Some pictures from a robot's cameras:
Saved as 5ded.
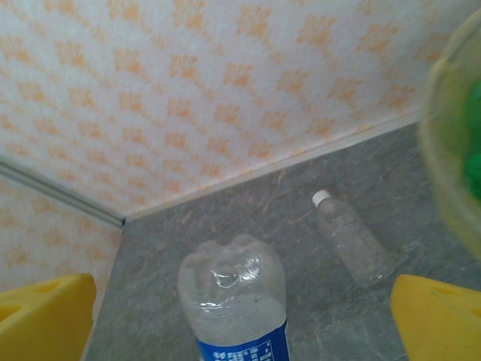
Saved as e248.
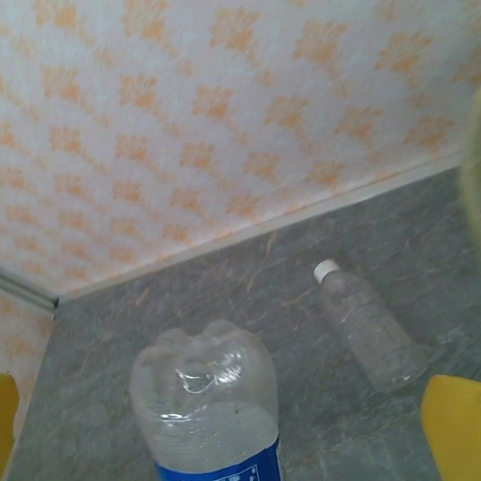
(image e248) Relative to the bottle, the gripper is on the left.
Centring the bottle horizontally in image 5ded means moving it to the left.
